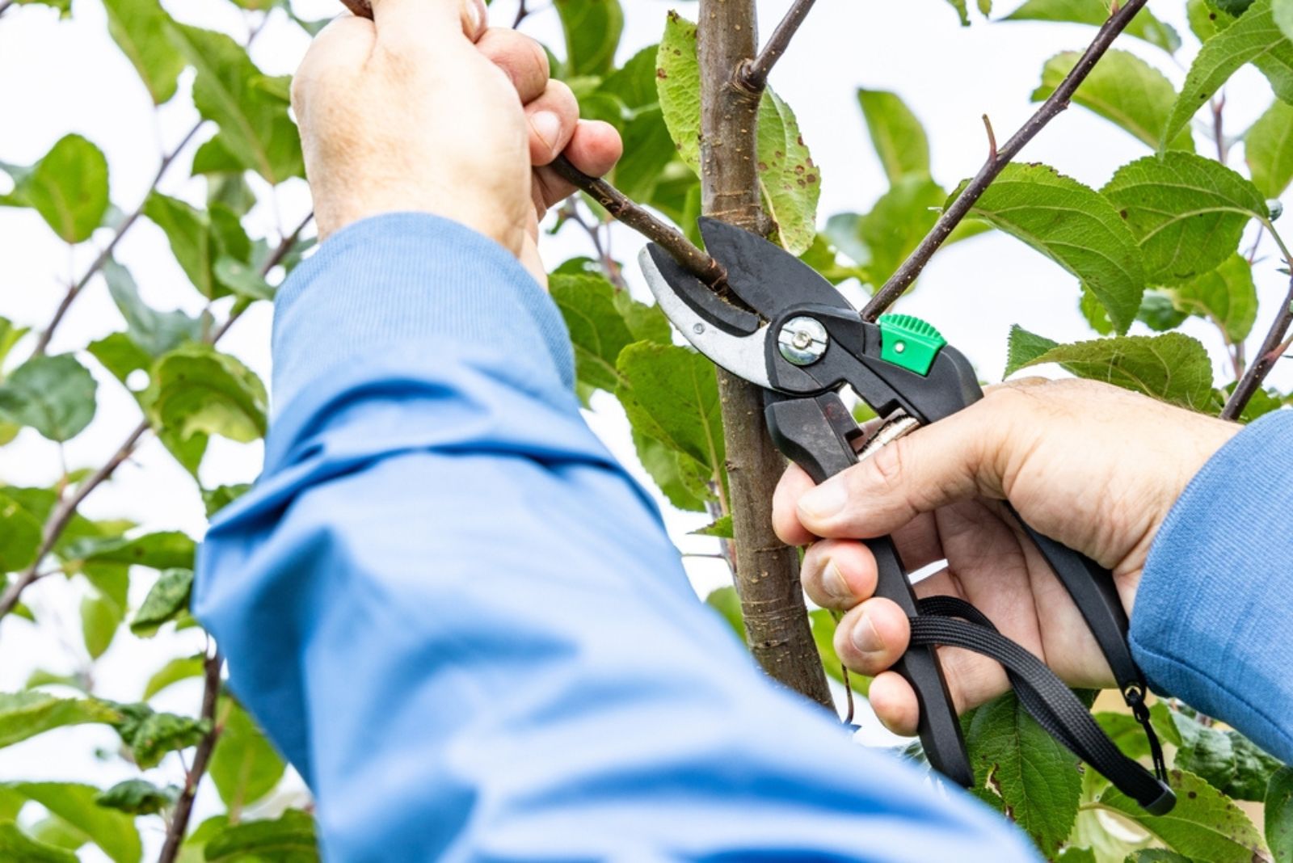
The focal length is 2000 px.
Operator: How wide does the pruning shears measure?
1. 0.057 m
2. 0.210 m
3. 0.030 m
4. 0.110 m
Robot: 1
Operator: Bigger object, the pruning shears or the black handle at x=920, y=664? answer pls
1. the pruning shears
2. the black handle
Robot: 1
